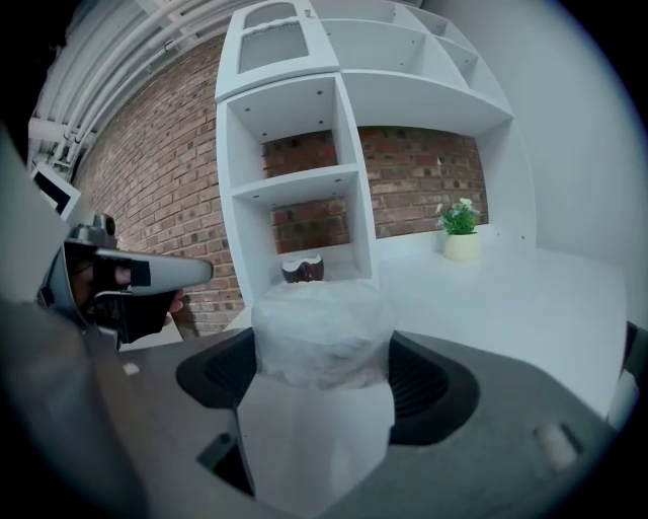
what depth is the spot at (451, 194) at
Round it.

approximately 55 centimeters

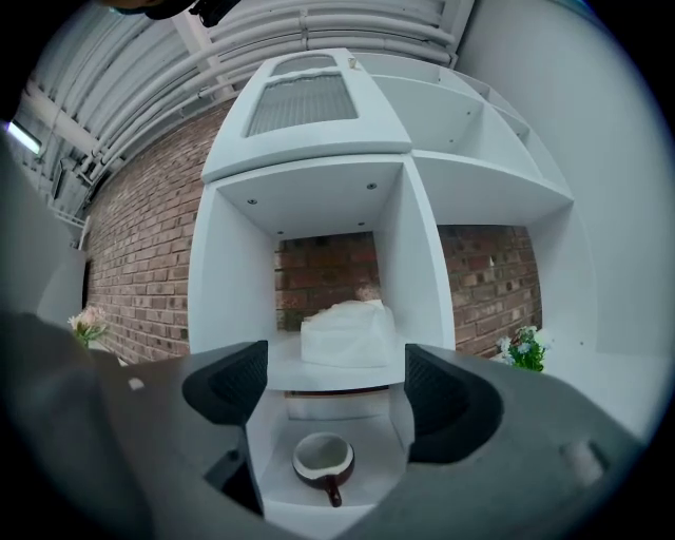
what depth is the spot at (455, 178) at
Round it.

approximately 21 centimeters

